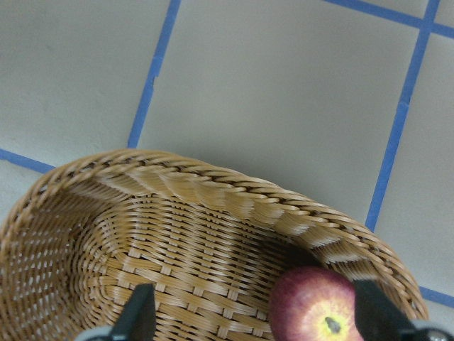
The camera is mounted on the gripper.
Distance from the claw tips to the red apple near <313, 298> is estimated at 0.105 metres.
